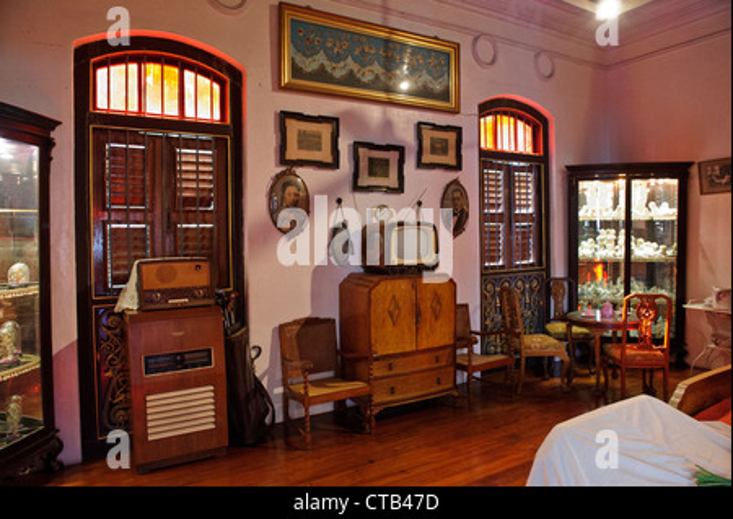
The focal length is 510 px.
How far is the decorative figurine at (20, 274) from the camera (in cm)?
321.1
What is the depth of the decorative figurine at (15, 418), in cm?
313.1
